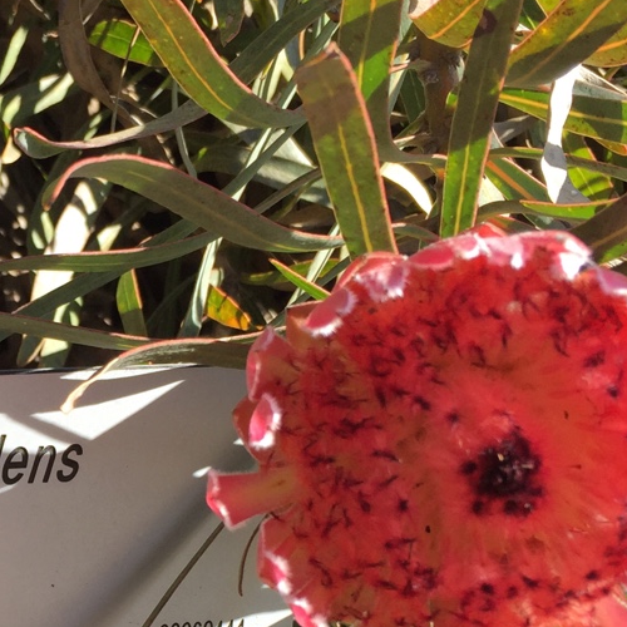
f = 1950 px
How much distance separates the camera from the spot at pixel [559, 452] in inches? 12.4 inches
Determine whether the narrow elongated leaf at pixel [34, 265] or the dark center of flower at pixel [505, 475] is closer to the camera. the dark center of flower
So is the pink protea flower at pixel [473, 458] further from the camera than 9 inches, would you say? yes
